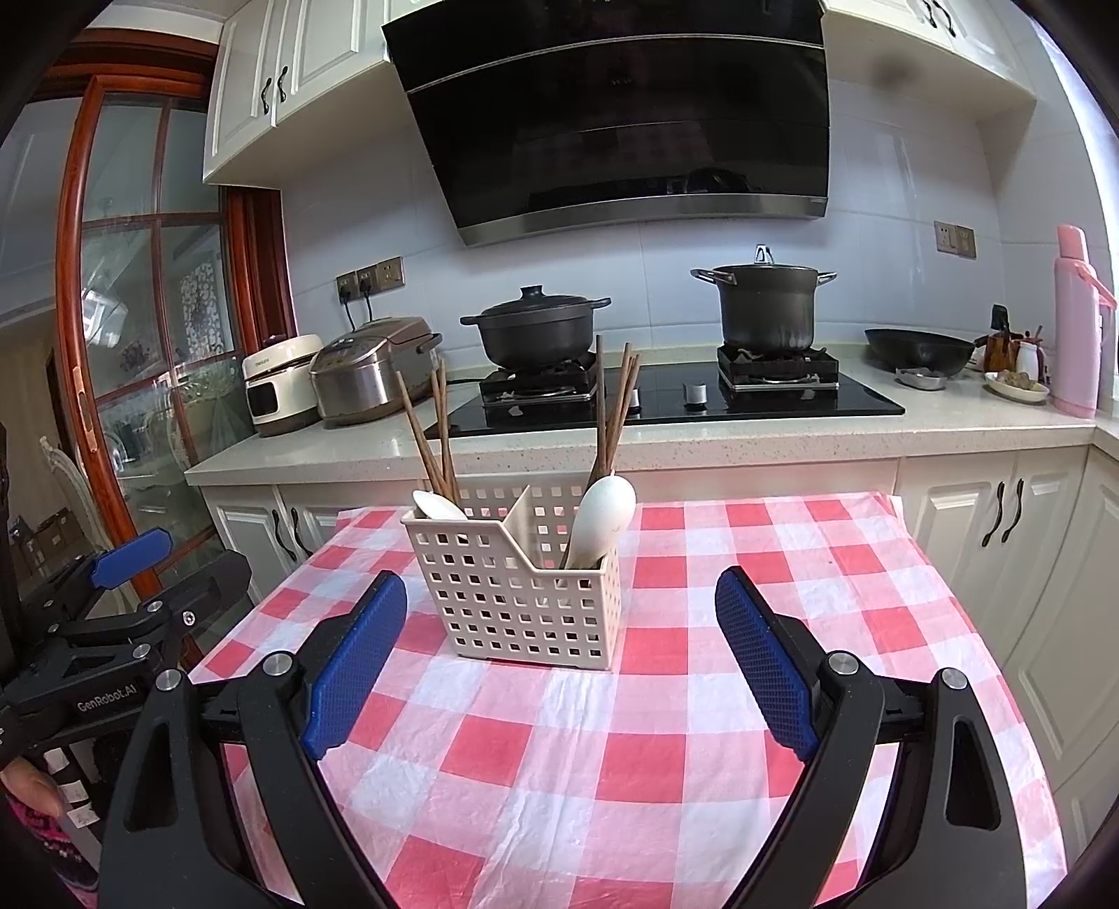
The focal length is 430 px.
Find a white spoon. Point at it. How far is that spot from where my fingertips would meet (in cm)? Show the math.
Where the fingertips would meet: pixel (565, 581), depth: about 12.9 cm
White spoon: pixel (606, 514), depth: about 28.2 cm
Forward = object depth - fingertip depth = 28.2 - 12.9 = 15.3 cm
Right of the fingertips: about 2.8 cm
Down from the fingertips: about -0.2 cm
Distance = sqrt(forward^2 + right^2 + down^2) = sqrt(15.3^2 + 2.8^2 + (-0.2)^2) = 15.6 cm
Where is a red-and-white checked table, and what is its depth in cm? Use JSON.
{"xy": [630, 756], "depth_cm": 24.3}
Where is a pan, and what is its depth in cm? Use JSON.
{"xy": [920, 347], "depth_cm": 69.2}
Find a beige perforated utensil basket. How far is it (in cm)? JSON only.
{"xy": [518, 595], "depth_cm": 30.8}
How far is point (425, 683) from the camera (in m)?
0.328
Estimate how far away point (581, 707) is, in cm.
29.2
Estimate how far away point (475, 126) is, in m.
0.718
